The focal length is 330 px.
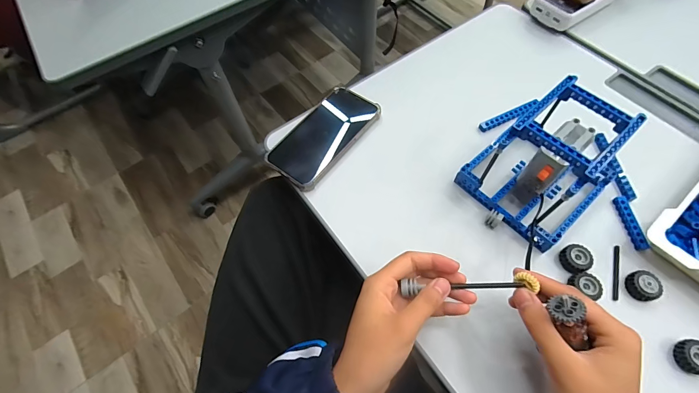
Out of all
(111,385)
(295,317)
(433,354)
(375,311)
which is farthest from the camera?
(111,385)

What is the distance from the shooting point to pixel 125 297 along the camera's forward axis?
1.01 meters

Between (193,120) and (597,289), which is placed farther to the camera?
(193,120)

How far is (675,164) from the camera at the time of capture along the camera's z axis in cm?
42.6

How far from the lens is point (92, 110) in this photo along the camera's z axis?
1.39 m

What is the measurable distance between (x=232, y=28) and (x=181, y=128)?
0.79 meters

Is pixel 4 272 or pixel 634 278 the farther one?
pixel 4 272

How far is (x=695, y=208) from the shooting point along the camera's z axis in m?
0.36

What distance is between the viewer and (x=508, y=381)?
0.32 meters

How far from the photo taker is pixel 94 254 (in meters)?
1.07

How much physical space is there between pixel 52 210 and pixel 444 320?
4.538 feet

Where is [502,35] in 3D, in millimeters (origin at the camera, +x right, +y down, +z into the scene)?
(247, -260, 535)

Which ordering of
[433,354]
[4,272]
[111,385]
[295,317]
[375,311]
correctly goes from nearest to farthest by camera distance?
[375,311], [433,354], [295,317], [111,385], [4,272]

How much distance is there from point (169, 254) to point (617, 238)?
3.676ft

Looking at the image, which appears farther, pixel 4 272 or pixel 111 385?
pixel 4 272

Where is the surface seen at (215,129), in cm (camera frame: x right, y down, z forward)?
(-53.1, -26.4, 131.2)

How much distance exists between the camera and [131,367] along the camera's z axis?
0.91 meters

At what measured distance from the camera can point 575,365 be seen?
24.6cm

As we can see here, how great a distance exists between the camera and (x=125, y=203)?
3.781 ft

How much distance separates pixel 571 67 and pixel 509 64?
87mm

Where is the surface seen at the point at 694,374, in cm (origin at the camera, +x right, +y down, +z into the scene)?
(32.0, 16.5, 30.8)

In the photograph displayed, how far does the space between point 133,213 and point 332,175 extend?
101.5cm

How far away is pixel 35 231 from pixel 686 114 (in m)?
1.67
